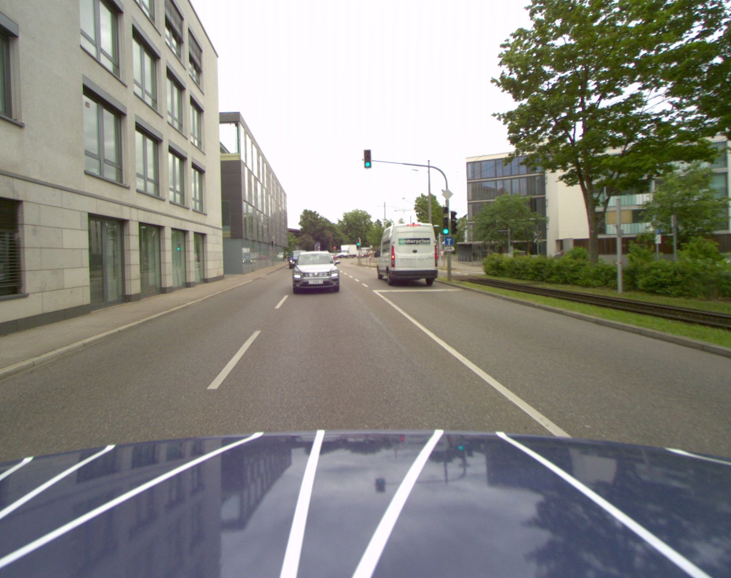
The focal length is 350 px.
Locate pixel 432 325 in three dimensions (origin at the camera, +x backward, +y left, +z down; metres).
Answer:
(-8.30, -1.43, 0.79)

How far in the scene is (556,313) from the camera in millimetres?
9375

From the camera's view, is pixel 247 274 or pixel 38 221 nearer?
pixel 38 221

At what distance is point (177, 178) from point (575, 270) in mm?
17808

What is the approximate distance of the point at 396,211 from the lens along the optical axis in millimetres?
36300

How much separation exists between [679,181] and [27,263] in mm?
39106

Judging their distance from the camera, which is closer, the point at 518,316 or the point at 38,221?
the point at 38,221

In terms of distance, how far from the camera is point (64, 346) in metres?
6.10

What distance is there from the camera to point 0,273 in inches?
254

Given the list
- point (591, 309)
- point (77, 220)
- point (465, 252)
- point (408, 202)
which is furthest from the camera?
point (465, 252)

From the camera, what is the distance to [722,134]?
34.7ft

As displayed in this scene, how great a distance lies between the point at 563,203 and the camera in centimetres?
3753

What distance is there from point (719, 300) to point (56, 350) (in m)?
15.8

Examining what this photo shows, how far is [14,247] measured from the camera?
6432 millimetres

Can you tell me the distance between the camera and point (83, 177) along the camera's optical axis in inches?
327

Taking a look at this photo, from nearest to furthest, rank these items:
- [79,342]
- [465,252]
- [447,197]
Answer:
[79,342]
[447,197]
[465,252]

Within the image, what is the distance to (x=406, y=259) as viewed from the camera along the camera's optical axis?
14709mm

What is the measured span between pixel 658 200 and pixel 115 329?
117ft

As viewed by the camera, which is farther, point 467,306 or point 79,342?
point 467,306

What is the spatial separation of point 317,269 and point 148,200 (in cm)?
680

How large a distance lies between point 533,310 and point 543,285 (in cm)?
797

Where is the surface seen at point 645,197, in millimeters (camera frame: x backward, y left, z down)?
(-35634, -25596, -8746)

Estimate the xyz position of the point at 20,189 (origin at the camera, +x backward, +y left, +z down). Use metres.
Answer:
(-6.38, 7.35, -2.09)
